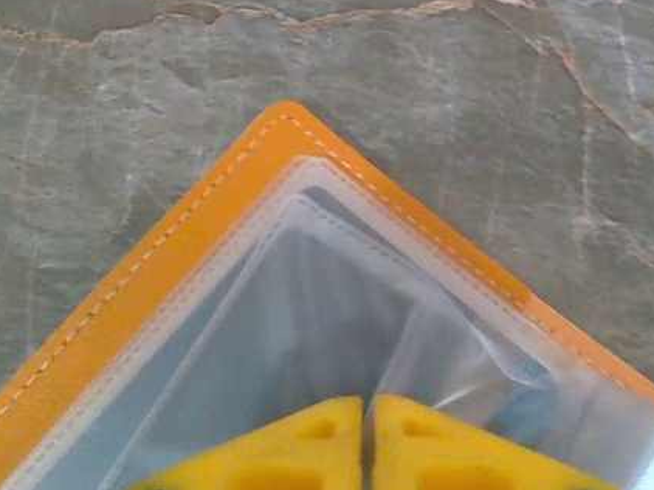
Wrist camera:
Question: Is distance camera to the card holder at 178,253 smaller than 3 inches?
Answer: No

Question: Next, the distance between the point at 633,459 and the card holder at 178,253.
Answer: ~3.4 inches

Question: How far is the point at 306,160 from where the picture was taken?
Answer: ~4.6 inches

